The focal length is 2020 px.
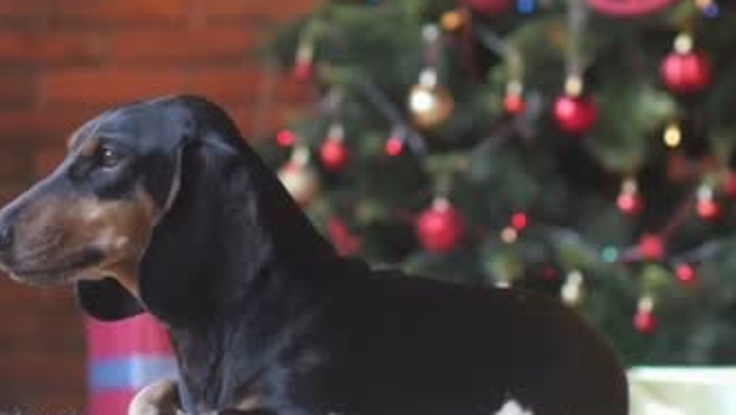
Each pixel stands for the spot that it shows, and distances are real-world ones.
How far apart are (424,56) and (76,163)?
1.75 metres

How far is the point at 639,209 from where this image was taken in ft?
10.4

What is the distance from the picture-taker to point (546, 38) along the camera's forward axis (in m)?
3.11

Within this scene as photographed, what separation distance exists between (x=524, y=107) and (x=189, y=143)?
171cm

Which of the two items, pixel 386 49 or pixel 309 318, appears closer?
pixel 309 318

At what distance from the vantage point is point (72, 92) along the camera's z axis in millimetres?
4131

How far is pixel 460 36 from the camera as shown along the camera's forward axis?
3.25m

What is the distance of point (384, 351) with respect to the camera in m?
1.47

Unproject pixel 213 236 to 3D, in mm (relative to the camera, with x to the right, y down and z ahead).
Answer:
(-113, 21, 1485)

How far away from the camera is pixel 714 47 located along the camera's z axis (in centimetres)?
315

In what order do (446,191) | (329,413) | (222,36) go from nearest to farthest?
(329,413) → (446,191) → (222,36)

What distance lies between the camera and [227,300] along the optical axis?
4.88 feet

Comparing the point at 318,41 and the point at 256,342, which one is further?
the point at 318,41

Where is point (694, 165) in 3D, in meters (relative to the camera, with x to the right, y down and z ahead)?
(0.55, -0.07, 3.37)

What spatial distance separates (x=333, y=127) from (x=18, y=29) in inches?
46.0

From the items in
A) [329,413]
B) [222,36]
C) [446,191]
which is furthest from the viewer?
[222,36]

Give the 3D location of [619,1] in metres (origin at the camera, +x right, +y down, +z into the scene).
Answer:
(0.39, -0.32, 3.10)

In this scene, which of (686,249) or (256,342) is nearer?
(256,342)

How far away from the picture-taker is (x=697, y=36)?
10.2 ft

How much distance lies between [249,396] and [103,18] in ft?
9.12

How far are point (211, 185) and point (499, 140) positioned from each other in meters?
1.72

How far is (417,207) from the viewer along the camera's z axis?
10.7ft

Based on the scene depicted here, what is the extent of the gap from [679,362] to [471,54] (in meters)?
0.62
